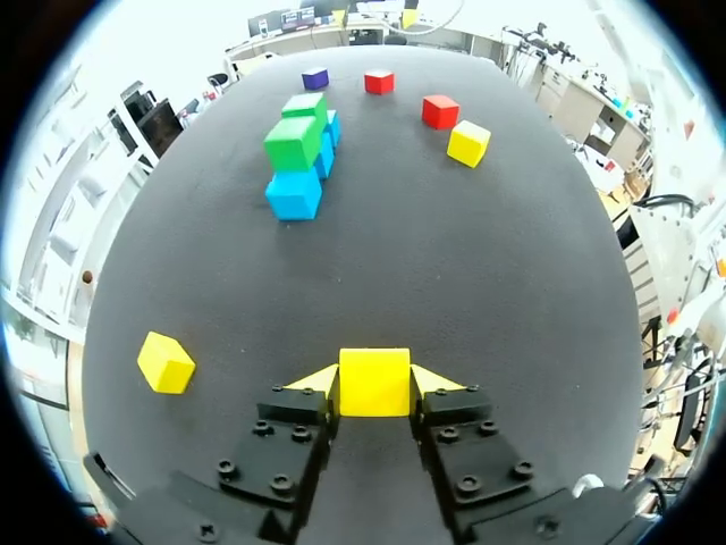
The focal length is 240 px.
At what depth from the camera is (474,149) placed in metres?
0.18

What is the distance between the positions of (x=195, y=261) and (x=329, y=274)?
0.406 ft

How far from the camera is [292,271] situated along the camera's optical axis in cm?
15.6

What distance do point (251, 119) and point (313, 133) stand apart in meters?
0.22

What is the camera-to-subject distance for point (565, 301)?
0.461 ft

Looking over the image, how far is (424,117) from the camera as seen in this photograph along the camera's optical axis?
22.4 cm

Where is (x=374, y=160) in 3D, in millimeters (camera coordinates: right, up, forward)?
(1, 106, 199)

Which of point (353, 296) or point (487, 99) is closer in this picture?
point (353, 296)

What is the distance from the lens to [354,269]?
0.15 meters

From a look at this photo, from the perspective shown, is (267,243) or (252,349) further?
(267,243)

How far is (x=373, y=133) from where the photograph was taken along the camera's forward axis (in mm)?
219

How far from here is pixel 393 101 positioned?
0.25 metres

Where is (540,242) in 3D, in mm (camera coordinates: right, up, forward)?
(138, 29, 162)

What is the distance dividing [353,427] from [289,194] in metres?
0.15

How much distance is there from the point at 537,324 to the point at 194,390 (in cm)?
24.6

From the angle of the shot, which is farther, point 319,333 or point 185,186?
point 185,186

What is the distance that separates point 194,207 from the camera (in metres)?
0.19

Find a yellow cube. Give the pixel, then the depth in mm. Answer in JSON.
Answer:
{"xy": [374, 368], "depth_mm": 95}
